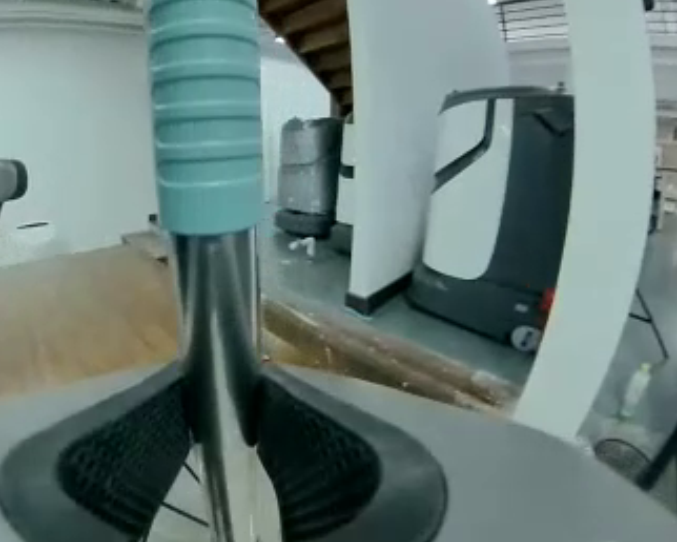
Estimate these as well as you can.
is the surface at column 137, row 133 closer than 2 metres to the camera
(Y/N) -> N.
Please give distance of the surface at column 318, row 68 from the surface at column 137, row 133. Give it in meters. -> ~2.05 metres.
Which object lies further away from the lens, the surface at column 318, row 68 or the surface at column 284, row 290? -> The surface at column 318, row 68.
What's the range from the camera to the surface at column 135, row 95? Give it in meters. -> ~2.49 metres.
In this picture, how far from the camera is the surface at column 291, row 89? Give it in meters. -> ~4.11 metres.
